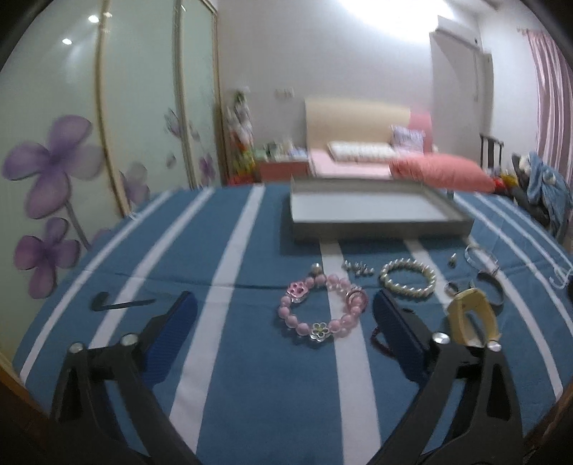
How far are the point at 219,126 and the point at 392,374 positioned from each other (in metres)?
2.339

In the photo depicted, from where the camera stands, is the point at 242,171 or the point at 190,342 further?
the point at 242,171

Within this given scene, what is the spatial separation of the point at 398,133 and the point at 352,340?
234.3 cm

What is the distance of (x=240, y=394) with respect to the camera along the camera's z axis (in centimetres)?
13.5

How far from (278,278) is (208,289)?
82 mm

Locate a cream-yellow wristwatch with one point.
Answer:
[472,318]

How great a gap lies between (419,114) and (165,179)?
2511mm

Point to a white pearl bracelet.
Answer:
(407, 278)

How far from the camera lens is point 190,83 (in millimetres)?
1279

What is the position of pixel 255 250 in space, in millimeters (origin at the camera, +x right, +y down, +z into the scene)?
(-42, 23, 299)

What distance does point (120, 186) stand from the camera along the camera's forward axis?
0.710 meters

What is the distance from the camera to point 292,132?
2109 mm

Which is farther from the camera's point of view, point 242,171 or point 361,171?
point 242,171

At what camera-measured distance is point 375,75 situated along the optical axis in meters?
1.726

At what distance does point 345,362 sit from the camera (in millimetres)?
157

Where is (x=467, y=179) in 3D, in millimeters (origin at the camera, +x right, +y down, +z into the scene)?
(1159, -347, 1013)

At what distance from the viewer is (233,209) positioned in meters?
0.418

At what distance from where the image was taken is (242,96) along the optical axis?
70.38 inches

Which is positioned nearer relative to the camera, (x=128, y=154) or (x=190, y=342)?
(x=190, y=342)
